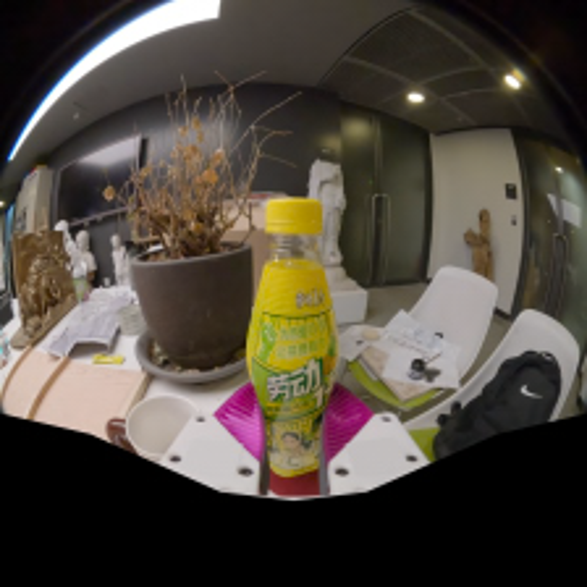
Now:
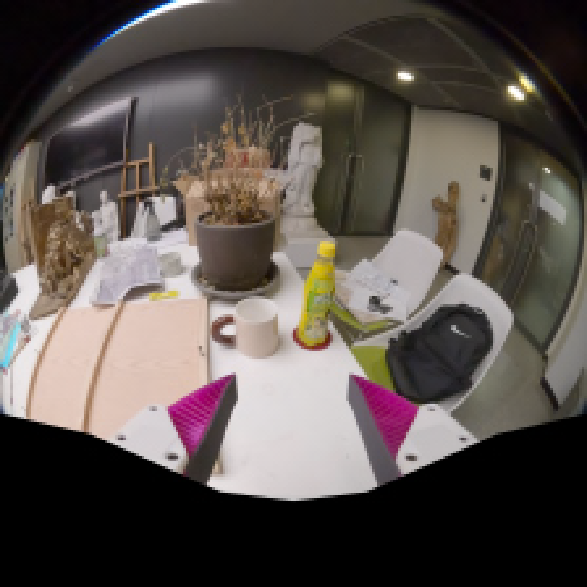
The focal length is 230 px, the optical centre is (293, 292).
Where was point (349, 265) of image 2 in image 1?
[384, 321]
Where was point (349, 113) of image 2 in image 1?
[369, 152]
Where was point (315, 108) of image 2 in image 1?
[332, 147]
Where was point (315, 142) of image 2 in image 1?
[335, 181]
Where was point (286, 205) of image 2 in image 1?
hidden
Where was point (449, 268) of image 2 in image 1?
hidden
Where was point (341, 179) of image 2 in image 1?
[368, 224]
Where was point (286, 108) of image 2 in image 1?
[302, 149]
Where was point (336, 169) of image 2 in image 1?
[362, 213]
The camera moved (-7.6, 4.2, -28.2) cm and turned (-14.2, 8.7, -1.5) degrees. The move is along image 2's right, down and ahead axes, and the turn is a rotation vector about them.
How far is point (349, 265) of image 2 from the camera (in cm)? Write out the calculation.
Match in image 1: (384, 321)
Lens distortion: small
With the camera's turn undone = (384, 321) rotated by (14.2, -8.7, 1.5) degrees = (345, 265)
Shift in x = 345 − 349 = -4 px, too small to triangulate
Depth by eye ≈ 267.1 cm
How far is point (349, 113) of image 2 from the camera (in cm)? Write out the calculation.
Match in image 1: (369, 152)
Lens distortion: too large to triangulate
Depth by eye ≈ 241.7 cm
